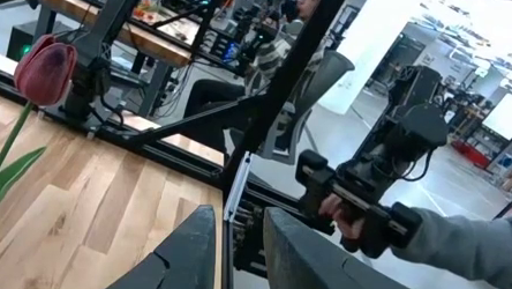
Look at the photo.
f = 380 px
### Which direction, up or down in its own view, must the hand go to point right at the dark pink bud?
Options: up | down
up

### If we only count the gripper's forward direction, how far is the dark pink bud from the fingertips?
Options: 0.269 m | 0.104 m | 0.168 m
0.168 m

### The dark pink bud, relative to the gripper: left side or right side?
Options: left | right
left

